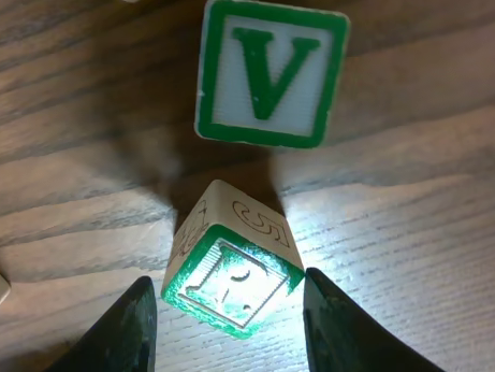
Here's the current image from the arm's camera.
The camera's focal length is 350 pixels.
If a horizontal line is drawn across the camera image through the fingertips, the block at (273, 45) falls above it.
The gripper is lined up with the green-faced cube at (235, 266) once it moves 4 mm to the right and 13 mm up.
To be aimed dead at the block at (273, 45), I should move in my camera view up.
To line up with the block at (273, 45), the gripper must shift right.
